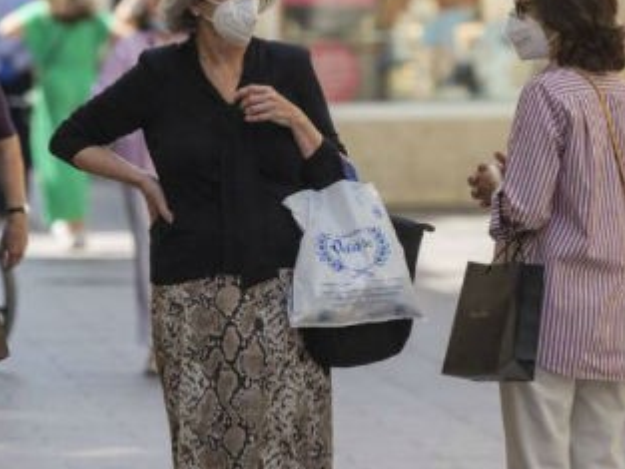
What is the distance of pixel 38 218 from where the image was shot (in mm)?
44691

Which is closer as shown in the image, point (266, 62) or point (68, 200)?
point (266, 62)

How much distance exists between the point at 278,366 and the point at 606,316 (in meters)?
0.94

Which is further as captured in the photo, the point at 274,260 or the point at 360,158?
the point at 360,158

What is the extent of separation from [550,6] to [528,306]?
67cm

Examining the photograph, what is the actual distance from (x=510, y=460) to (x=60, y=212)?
2486 centimetres

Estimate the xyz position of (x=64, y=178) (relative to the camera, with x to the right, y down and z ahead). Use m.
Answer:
(-1.56, -0.35, 37.85)

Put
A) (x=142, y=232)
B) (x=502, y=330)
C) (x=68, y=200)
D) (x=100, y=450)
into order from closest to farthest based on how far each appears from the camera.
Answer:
(x=502, y=330) < (x=100, y=450) < (x=142, y=232) < (x=68, y=200)

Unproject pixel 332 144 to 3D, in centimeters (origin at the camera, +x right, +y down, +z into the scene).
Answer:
(5, -21, 1401)

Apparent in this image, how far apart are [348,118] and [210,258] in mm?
28888

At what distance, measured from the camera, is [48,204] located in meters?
38.3

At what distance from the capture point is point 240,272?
1382 cm

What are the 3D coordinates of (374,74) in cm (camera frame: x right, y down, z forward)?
(44, -114, 4313)

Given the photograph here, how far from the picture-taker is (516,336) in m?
13.3

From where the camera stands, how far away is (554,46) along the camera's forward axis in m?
13.5

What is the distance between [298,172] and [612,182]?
0.92 metres

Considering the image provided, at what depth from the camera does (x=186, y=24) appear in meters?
14.1

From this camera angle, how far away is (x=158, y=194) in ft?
45.6

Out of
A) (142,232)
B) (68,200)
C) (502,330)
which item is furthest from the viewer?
(68,200)

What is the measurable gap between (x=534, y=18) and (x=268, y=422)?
1.21 meters

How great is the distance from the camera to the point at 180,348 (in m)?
13.9

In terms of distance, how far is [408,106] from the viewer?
142 ft

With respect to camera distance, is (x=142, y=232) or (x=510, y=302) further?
(x=142, y=232)
